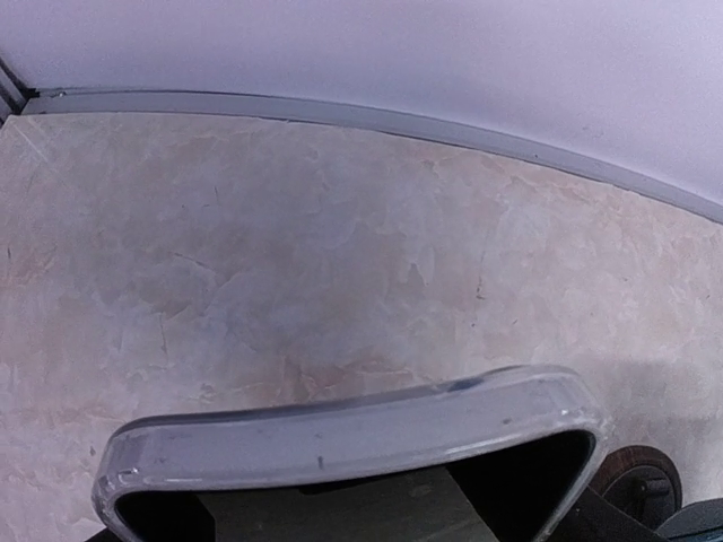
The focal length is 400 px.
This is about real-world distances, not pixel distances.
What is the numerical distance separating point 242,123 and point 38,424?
0.222 meters

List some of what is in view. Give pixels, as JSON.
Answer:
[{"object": "clear grey case", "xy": [351, 434]}]

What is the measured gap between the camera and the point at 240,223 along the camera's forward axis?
210 mm

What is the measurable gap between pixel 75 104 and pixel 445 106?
29.6cm

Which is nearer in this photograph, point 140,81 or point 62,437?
point 62,437

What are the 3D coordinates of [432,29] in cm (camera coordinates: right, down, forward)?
(3.9, -13.7, 19.5)

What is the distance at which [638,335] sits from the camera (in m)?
0.203

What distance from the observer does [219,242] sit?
0.206m

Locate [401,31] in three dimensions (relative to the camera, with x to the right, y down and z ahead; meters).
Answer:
(0.022, -0.137, 0.199)

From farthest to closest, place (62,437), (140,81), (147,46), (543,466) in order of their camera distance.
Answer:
(140,81) → (147,46) → (62,437) → (543,466)

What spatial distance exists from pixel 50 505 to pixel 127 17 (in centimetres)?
30.5

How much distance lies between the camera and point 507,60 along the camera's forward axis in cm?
20.4

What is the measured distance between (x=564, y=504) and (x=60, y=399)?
0.237 m

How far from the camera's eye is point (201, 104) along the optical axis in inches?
9.91

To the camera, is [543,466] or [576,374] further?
[576,374]

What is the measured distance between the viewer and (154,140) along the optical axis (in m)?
0.226

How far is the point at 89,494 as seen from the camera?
156 millimetres

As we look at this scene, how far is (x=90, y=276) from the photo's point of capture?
0.195 metres
